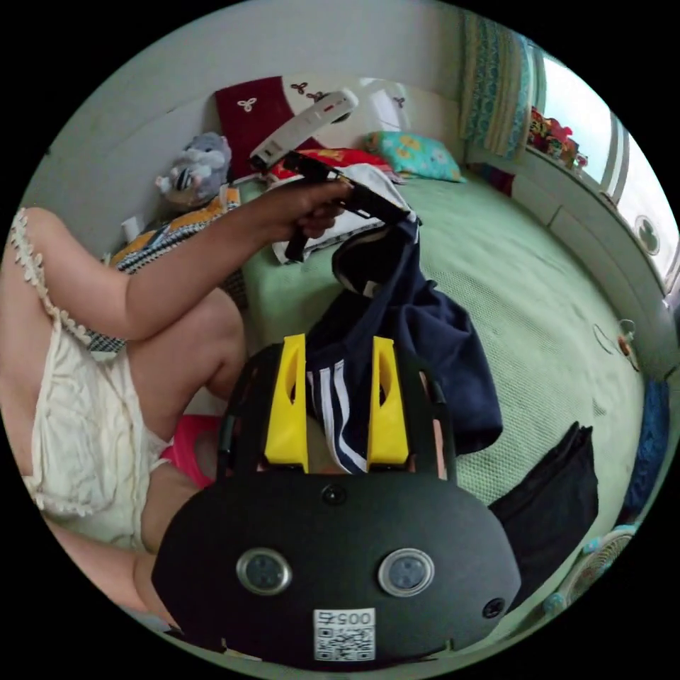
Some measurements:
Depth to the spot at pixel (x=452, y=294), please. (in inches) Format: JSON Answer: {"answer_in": 13.2}
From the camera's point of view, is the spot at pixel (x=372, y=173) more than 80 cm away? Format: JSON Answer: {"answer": false}
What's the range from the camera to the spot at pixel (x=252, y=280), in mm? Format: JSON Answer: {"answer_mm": 417}
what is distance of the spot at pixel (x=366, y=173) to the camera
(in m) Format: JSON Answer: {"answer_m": 0.421}
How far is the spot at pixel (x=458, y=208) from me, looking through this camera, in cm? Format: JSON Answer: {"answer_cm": 55.2}
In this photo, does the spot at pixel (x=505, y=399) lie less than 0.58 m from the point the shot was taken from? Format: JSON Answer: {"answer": true}
